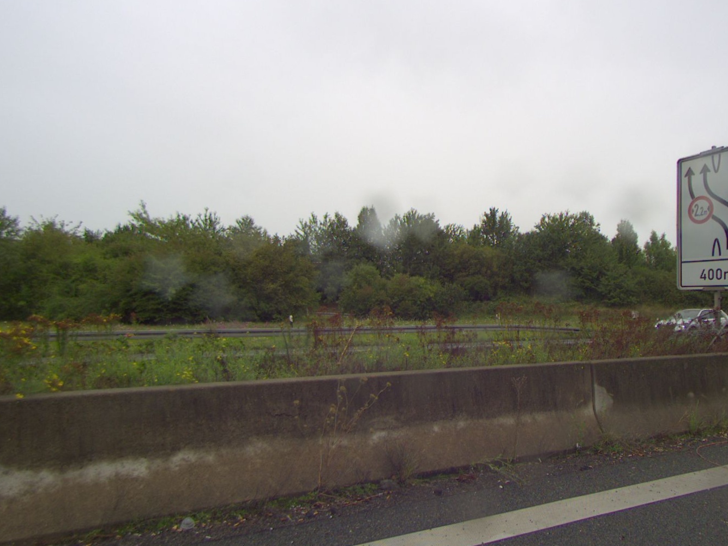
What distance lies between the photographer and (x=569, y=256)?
60724 millimetres

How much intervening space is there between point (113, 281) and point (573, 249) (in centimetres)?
4962

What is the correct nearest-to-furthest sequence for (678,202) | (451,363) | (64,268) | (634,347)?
1. (451,363)
2. (634,347)
3. (678,202)
4. (64,268)

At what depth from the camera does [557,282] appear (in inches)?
2382

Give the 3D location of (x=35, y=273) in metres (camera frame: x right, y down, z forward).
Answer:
(-21.96, 0.04, 37.59)

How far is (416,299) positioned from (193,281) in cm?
1610

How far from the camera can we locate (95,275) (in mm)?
35613

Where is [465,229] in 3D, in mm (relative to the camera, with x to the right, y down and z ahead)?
(13335, -5376, 69436)

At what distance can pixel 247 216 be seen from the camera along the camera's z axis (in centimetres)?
7379

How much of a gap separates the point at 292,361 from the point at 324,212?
62953mm

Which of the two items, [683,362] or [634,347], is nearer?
[683,362]

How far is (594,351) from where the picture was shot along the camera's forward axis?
6.25 metres

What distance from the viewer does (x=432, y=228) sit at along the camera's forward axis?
64791 millimetres

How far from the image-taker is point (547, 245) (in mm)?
61323

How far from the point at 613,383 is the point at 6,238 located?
1680 inches

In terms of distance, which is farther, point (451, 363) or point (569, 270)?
point (569, 270)

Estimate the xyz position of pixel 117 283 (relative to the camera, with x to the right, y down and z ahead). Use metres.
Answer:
(-14.39, 0.60, 32.48)

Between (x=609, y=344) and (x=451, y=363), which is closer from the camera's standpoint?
(x=451, y=363)

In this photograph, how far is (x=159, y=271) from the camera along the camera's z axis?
3242 centimetres

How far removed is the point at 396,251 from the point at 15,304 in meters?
36.5

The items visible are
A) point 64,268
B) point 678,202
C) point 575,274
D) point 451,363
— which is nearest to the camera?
point 451,363

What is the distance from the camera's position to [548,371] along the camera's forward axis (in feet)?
16.6

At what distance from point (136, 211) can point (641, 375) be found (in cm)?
3893
